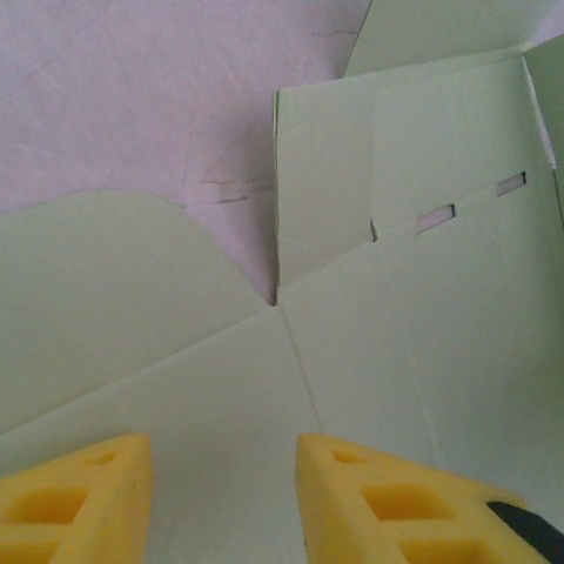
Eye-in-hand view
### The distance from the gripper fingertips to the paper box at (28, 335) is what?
roughly 45 millimeters

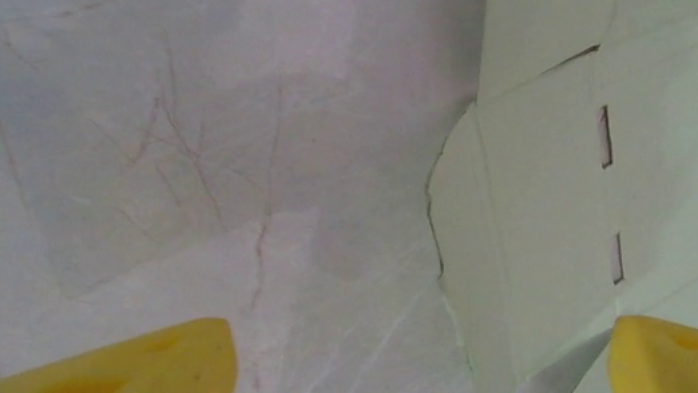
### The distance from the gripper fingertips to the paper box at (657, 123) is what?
roughly 113 millimeters

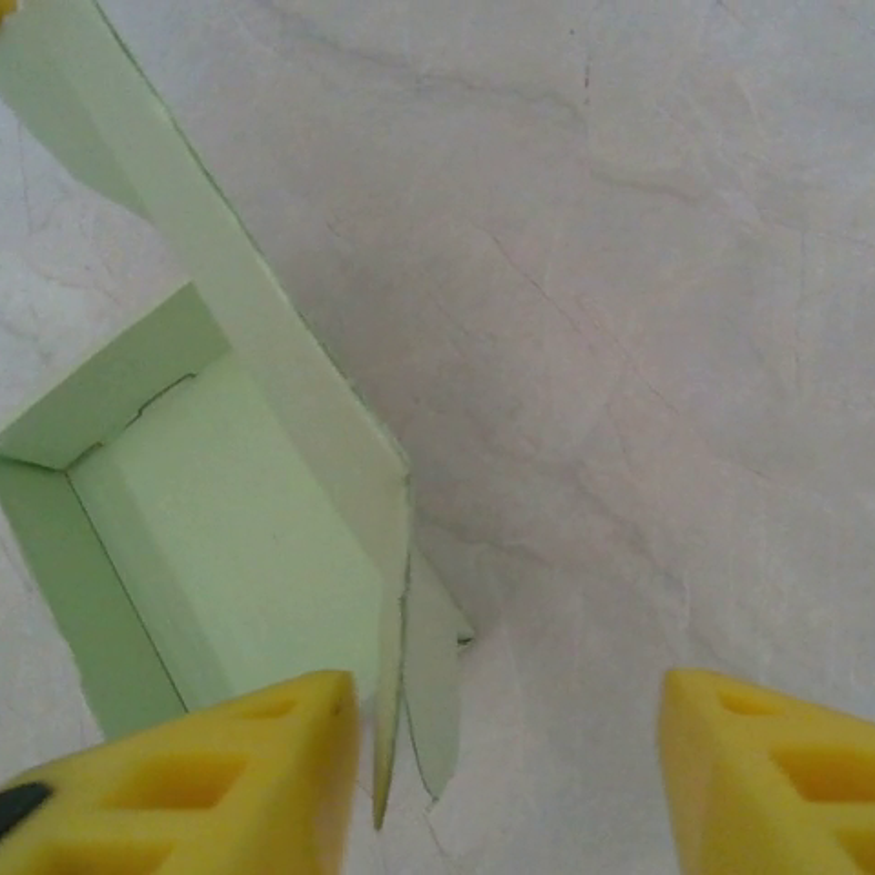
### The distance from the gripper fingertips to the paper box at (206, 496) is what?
roughly 206 millimeters

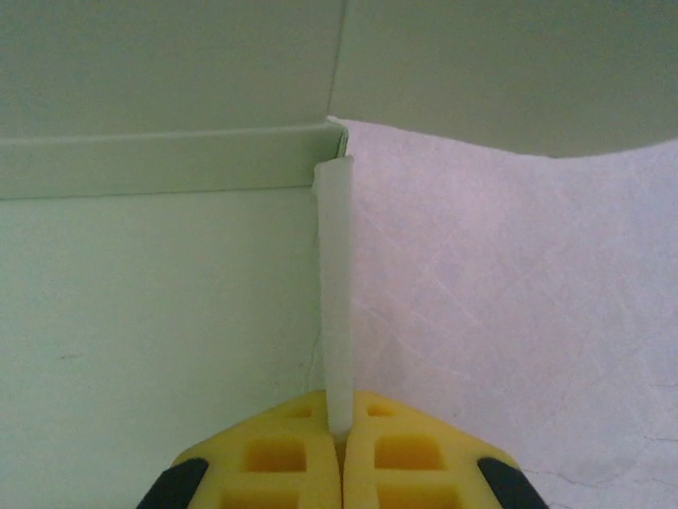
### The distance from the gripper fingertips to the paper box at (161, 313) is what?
roughly 54 millimeters

